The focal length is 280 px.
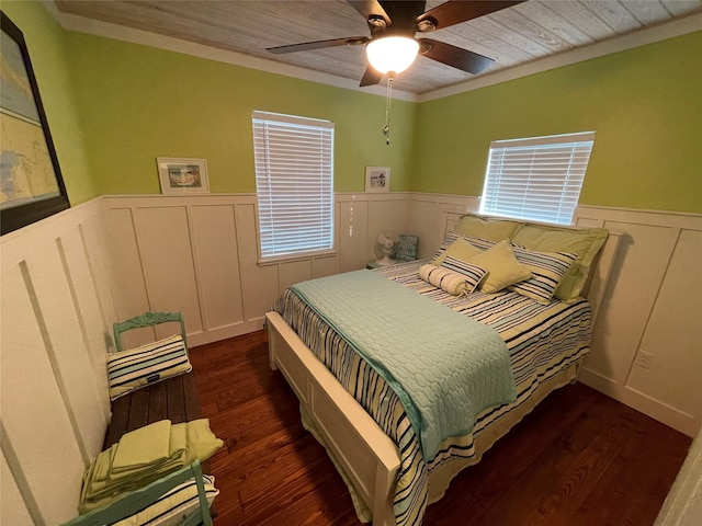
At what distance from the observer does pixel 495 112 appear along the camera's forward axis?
2533 millimetres

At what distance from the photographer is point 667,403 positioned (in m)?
1.84

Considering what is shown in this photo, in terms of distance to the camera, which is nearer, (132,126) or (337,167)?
(132,126)

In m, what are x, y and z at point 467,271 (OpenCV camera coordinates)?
(0.88, 0.06, 2.09)

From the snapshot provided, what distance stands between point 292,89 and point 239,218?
1237mm

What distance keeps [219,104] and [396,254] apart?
92.3 inches

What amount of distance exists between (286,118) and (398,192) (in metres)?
1.54

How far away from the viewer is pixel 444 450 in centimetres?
125

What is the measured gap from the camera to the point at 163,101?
6.64 ft

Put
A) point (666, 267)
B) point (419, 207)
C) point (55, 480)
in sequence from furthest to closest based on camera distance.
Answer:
1. point (419, 207)
2. point (666, 267)
3. point (55, 480)

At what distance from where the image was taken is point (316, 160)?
277 centimetres

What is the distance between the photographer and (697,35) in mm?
1538

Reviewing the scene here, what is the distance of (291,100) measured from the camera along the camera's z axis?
2465mm

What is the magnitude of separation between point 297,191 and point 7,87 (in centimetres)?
200

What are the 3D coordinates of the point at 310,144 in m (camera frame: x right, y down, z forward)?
(-0.39, -1.16, 2.70)

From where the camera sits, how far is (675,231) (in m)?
1.72

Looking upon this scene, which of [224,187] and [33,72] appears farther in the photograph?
[224,187]

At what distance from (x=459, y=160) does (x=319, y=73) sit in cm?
160

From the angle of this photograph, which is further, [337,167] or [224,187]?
[337,167]

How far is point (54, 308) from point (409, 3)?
175 cm

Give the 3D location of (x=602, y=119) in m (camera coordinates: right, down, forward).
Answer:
(1.76, -1.00, 1.94)

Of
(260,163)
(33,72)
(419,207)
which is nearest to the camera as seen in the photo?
(33,72)

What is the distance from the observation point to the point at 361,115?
9.44 feet
